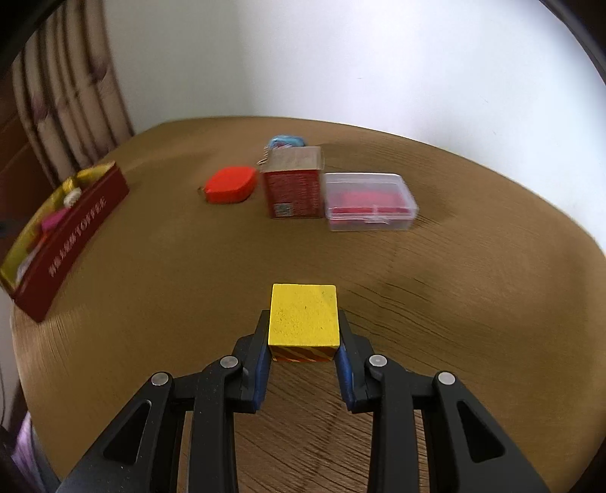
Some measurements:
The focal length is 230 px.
Q1. distance from the red carton at pixel (294, 186) to the wooden table at pixel (474, 284) (cm)?
A1. around 14.7 cm

Q2. In this image, which is closer: the red rounded case at pixel (229, 185) or the yellow block at pixel (304, 316)?
A2. the yellow block

Q3. How far from the camera would you say point (308, 195) is (cm)?
A3. around 16.6 cm

Q4. I'd like to know which is nearer the camera: the red carton at pixel (294, 186) or point (460, 192).
A4. the red carton at pixel (294, 186)

Q5. Find the depth of point (279, 303). Measure in cm.
A5. around 10.2 cm

Q6. For my depth test, please say which of the wooden table at pixel (474, 284) and point (394, 168) is the farther object.
A6. point (394, 168)

Q7. How far does point (325, 208) lie from the point of view of this shot (cm)?
A7. around 17.6 cm

